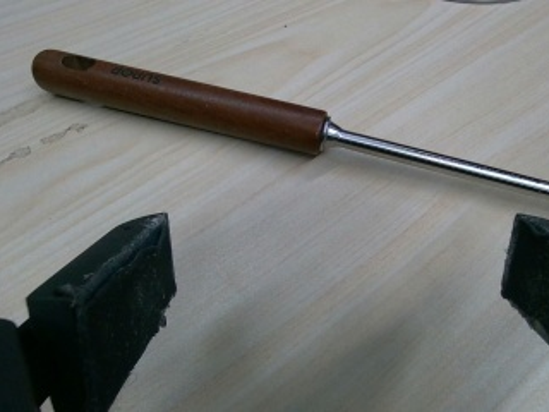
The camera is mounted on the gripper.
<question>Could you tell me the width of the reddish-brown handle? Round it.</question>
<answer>2 cm.</answer>
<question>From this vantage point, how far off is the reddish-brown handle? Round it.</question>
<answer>15 cm.</answer>
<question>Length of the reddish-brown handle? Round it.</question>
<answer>13 cm.</answer>
